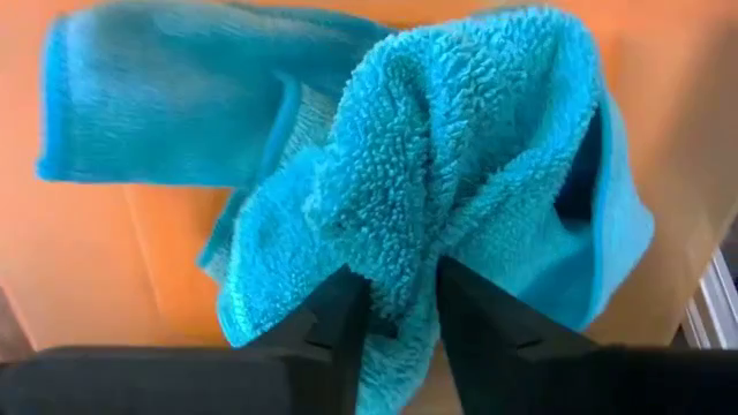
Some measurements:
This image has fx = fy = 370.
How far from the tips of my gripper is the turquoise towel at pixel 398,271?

Looks like 17 mm.

